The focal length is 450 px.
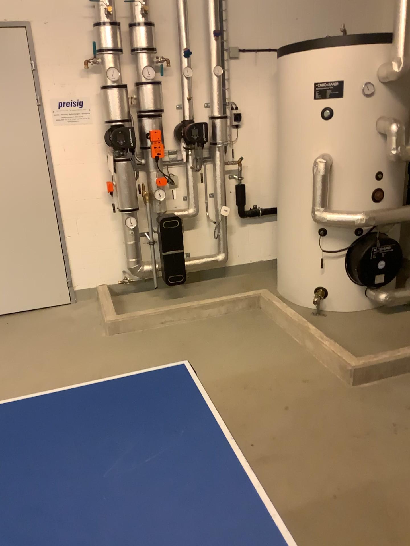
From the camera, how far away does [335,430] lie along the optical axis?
89.3 inches

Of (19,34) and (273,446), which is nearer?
(273,446)

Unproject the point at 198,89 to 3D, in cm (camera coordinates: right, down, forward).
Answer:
(-5, -147, 376)

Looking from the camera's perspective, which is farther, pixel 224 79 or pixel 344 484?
pixel 224 79

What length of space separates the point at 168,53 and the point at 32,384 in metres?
2.66

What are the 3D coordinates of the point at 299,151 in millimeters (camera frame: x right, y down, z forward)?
(706, -861, 3371)

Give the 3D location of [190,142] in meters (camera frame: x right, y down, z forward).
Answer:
(-0.12, -1.05, 3.82)

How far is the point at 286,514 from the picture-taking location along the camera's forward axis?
5.97ft

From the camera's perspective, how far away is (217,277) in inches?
169

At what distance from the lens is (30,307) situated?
12.9 ft

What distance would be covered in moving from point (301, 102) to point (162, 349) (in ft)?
6.62

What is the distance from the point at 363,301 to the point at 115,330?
6.26ft

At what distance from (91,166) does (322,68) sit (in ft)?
6.36

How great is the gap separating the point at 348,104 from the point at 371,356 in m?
1.70

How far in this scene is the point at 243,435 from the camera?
2264mm

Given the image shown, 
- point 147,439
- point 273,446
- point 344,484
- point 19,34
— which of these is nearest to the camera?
point 147,439

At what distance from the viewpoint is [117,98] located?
343 cm

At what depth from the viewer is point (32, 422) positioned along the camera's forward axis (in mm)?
1259

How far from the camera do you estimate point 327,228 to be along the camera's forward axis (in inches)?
135

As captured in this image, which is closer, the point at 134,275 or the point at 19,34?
the point at 19,34

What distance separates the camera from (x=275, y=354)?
9.89ft

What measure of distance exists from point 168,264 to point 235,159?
1151mm

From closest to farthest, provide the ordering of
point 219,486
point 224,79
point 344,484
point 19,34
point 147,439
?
point 219,486
point 147,439
point 344,484
point 19,34
point 224,79
